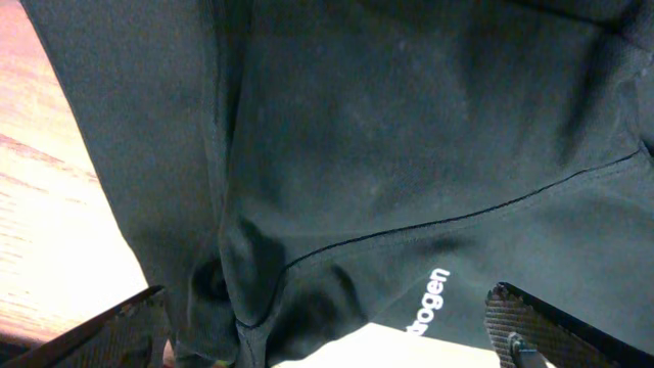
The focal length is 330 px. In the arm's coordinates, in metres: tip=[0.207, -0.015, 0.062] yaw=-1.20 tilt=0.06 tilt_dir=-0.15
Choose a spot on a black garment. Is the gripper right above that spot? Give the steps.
Black garment: pixel (345, 144)
Spot straight below the gripper: (324, 202)
Offset right in the picture ≈ 0.009 m
Offset up in the picture ≈ 0.026 m
Picture right, in the arm's axes = (cos(yaw), sin(yaw)) = (cos(-1.20), sin(-1.20)) = (0.362, -0.932)
Picture up, in the arm's axes = (-sin(yaw), cos(yaw)) = (0.932, 0.362)
Move = offset right × picture right + offset up × picture up = 0.009 × (0.362, -0.932) + 0.026 × (0.932, 0.362) = (0.027, 0.001) m
New position = tip + move = (0.207, -0.015) + (0.027, 0.001) = (0.234, -0.014) m
Distance to move = √(0.027² + 0.001²) = 0.027 m
Lined up (within 0.02 m)? 0.027 ≥ 0.02, so no
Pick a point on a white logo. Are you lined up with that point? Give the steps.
White logo: pixel (432, 300)
Spot straight below the gripper: (324, 202)
Offset right in the picture ≈ 0.060 m
Offset up in the picture ≈ -0.061 m
Picture right, in the arm's axes = (cos(yaw), sin(yaw)) = (cos(-1.20), sin(-1.20)) = (0.362, -0.932)
Picture up, in the arm's axes = (-sin(yaw), cos(yaw)) = (0.932, 0.362)
Move = offset right × picture right + offset up × picture up = 0.060 × (0.362, -0.932) + (-0.061) × (0.932, 0.362) = (-0.035, -0.078) m
New position = tip + move = (0.207, -0.015) + (-0.035, -0.078) = (0.172, -0.093) m
Distance to move = √((-0.035)² + (-0.078)²) = 0.085 m
Lined up (within 0.02 m)? 0.085 ≥ 0.02, so no
